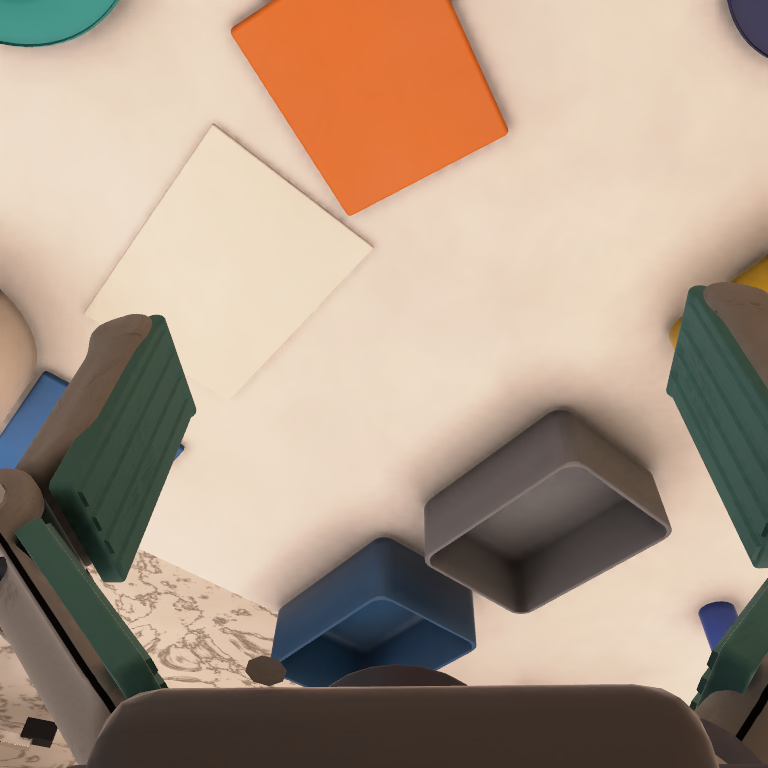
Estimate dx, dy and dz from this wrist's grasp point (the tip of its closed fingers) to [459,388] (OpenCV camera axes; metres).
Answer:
(0.035, 0.009, 0.250)

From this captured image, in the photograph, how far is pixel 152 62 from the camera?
0.28 metres

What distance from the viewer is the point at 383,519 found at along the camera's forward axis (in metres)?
0.46

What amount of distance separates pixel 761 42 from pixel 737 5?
1.8 centimetres

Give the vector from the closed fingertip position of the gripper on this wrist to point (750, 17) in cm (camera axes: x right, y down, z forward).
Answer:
(12.9, -12.9, 12.1)

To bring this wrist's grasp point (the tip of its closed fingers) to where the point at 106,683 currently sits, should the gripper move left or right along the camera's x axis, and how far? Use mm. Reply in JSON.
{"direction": "left", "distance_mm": 39}

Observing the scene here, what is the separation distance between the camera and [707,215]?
1.037 feet

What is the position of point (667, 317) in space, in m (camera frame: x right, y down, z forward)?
(0.144, -0.034, 0.352)

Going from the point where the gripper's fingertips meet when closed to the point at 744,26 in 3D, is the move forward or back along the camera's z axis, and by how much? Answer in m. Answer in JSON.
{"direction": "forward", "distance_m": 0.123}

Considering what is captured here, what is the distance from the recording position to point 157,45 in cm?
27.8

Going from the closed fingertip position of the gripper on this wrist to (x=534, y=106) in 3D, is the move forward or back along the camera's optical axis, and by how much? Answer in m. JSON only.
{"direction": "forward", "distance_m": 0.152}

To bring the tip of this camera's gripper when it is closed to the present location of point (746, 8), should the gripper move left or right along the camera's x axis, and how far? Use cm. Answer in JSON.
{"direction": "right", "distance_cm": 12.6}

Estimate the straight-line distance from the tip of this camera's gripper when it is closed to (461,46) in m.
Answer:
0.18

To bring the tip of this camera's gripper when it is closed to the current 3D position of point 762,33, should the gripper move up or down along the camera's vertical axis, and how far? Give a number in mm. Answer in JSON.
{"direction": "up", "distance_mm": 125}

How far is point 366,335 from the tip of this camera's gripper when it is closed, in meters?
0.23

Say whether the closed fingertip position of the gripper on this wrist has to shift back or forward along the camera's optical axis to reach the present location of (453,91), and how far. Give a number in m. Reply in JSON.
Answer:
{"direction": "forward", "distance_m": 0.144}

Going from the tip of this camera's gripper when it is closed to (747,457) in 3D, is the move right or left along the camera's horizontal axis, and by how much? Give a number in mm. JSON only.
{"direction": "right", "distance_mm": 47}

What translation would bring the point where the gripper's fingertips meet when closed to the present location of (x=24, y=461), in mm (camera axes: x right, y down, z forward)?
(-61, 18, -32)
